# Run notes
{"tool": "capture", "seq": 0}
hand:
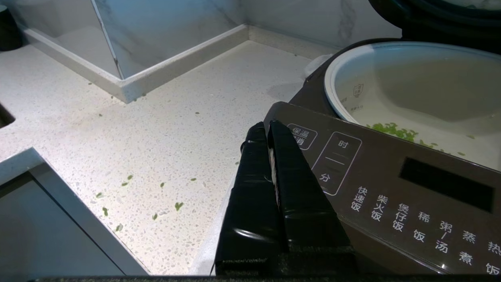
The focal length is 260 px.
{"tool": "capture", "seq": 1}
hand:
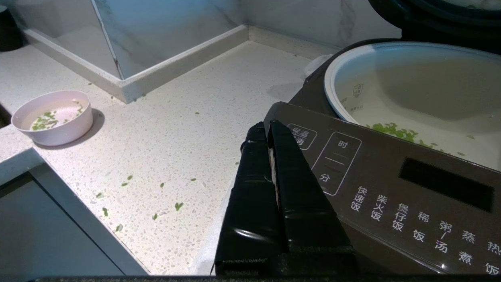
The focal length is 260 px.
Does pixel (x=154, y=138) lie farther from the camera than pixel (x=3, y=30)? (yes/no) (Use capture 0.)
no
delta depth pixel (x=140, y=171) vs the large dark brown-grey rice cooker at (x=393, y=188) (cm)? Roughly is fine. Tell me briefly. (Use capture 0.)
Something like 27 centimetres.
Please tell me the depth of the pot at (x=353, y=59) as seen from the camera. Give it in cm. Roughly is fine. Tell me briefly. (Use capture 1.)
Depth: 32 centimetres.
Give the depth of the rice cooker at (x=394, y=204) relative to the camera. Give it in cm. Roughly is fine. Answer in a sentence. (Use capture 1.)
The depth is 14 centimetres.
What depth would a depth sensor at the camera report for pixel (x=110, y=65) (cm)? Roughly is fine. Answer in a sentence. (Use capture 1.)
I'd estimate 53 centimetres.
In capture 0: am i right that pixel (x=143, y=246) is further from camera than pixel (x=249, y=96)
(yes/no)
no
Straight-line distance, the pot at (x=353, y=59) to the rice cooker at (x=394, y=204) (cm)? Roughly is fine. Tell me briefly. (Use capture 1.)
24 centimetres
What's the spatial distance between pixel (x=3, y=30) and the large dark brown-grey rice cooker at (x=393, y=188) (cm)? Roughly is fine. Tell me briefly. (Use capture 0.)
Roughly 99 centimetres in a straight line.
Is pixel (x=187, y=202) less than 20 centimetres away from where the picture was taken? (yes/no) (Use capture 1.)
no
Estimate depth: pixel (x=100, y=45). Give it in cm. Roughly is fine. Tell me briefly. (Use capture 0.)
Close to 51 centimetres.
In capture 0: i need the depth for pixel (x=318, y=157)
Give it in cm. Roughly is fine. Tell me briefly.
Looks like 17 centimetres.
